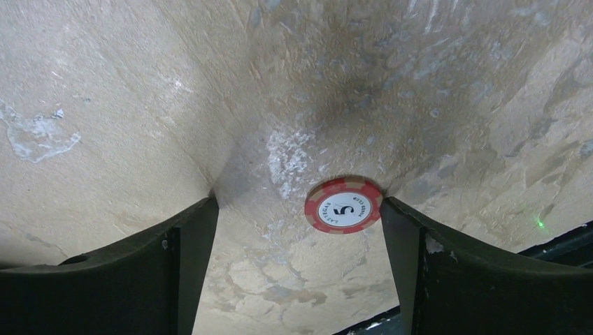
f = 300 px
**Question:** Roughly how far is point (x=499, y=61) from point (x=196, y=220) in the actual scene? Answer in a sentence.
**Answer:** The real-world distance between point (x=499, y=61) and point (x=196, y=220) is approximately 12.6 cm.

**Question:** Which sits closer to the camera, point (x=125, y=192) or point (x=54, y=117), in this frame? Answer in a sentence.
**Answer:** In this photo, of point (x=125, y=192) and point (x=54, y=117), the one closer to the camera is point (x=54, y=117).

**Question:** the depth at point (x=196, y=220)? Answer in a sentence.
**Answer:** Seen from the camera, point (x=196, y=220) lies at a depth of 12.0 cm.

